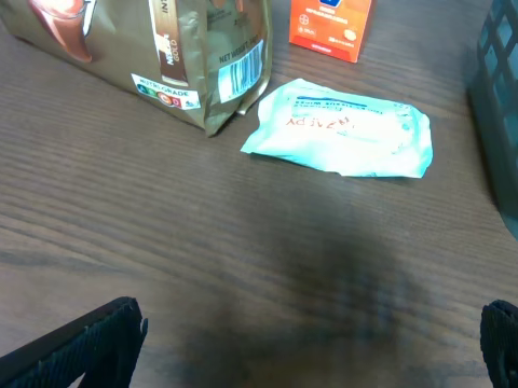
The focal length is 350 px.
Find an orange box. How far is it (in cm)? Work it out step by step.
Location: (326, 21)
Edge pixels: (291, 27), (364, 31)
Apparent size = sqrt((364 - 291)^2 + (31 - 27)^2) = 73 px
Real size ≈ 6.7 cm
Distance = focal length * real size / apparent size = 350 * 6.7 / 73 = 32.1 cm
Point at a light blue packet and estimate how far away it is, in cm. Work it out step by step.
Location: (353, 135)
Edge pixels: (259, 112), (432, 153)
Apparent size = sqrt((432 - 259)^2 + (153 - 112)^2) = 178 px
Real size ≈ 12.7 cm
Distance = focal length * real size / apparent size = 350 * 12.7 / 178 = 25.0 cm
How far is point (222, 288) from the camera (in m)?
0.20
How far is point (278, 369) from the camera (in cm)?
17.6
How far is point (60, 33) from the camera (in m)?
0.23
